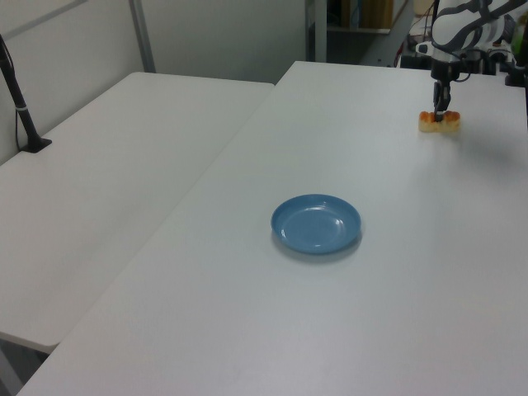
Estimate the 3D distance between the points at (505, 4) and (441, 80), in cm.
31.2
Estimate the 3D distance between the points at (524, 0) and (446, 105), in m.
0.372
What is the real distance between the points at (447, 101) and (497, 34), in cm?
20.9
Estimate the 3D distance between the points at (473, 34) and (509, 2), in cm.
13.1
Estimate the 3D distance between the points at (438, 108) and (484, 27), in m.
0.259
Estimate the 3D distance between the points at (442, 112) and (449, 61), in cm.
14.8
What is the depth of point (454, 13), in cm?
114.3
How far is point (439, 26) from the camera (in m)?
1.174
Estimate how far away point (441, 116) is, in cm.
141.2
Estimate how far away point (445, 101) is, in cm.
134.9
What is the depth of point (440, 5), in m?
1.272
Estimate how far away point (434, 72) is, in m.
1.351
